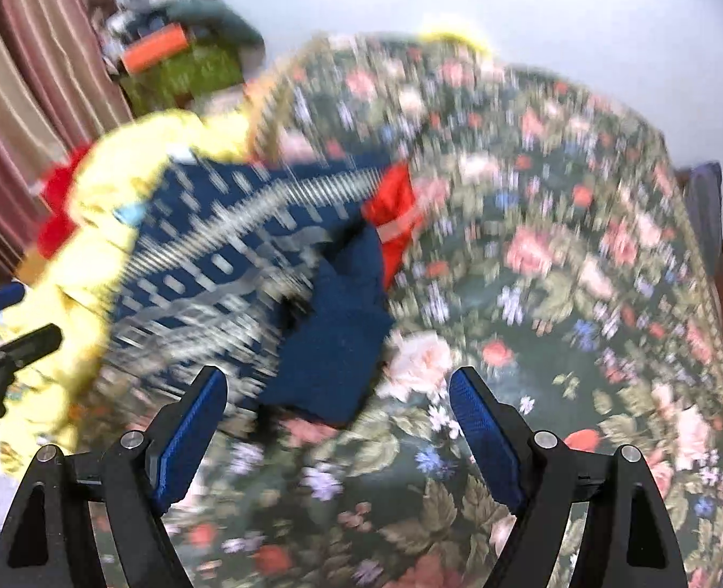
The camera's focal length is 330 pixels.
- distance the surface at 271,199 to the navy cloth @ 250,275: 6.0 cm
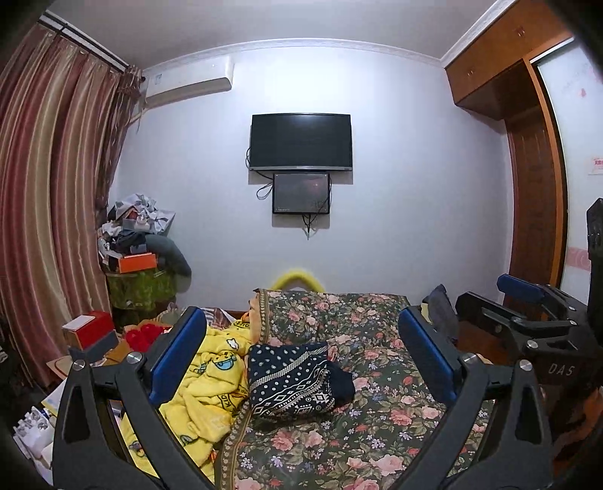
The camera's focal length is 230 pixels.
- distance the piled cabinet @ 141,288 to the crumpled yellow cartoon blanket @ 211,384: 113.3 cm
